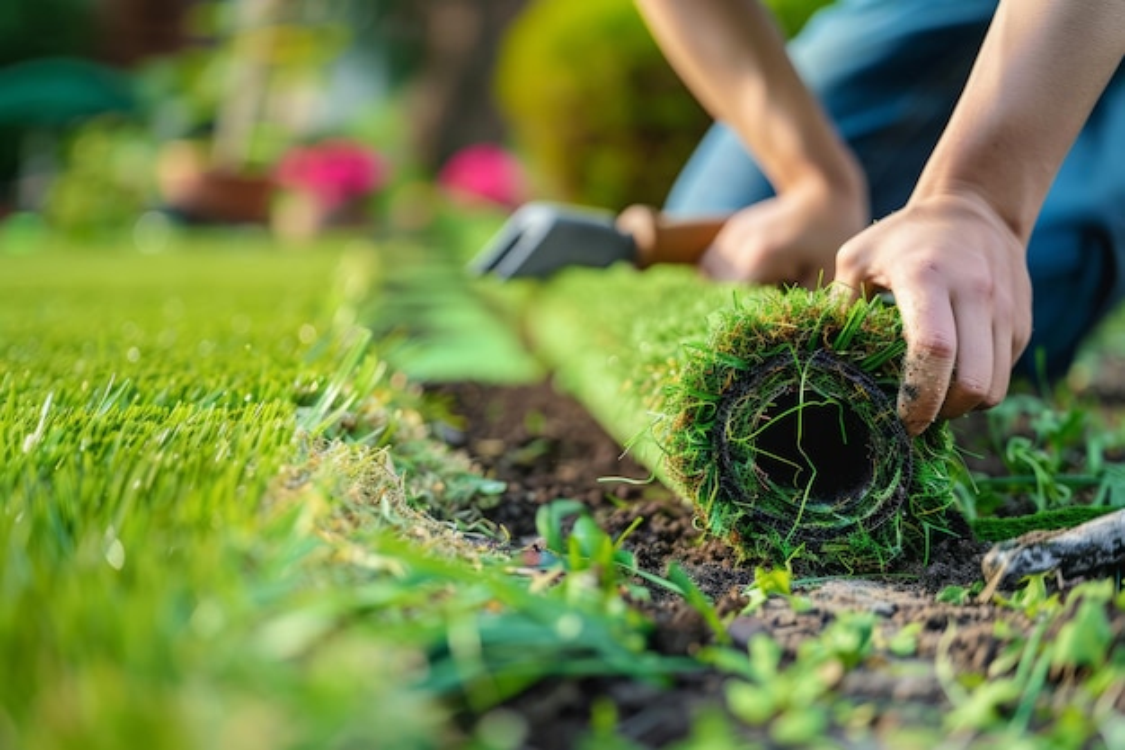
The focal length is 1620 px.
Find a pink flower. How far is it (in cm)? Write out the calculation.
Pixel: (333, 171)
Opposite edges: (275, 171), (387, 171)
Apparent size = 387 − 275 = 112 px
True size ≈ 26.6 cm
Depth = focal length × true size / apparent size = 1620 × 26.6 / 112 = 384.8 cm
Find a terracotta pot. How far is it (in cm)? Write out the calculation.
Pixel: (211, 187)
Opposite edges: (157, 168), (268, 209)
Apparent size = √((268 − 157)² + (209 − 168)²) = 118 px
True size ≈ 29.1 cm
Depth = focal length × true size / apparent size = 1620 × 29.1 / 118 = 399.5 cm
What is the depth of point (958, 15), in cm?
179.9
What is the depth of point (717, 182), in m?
1.934
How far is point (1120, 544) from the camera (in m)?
1.295
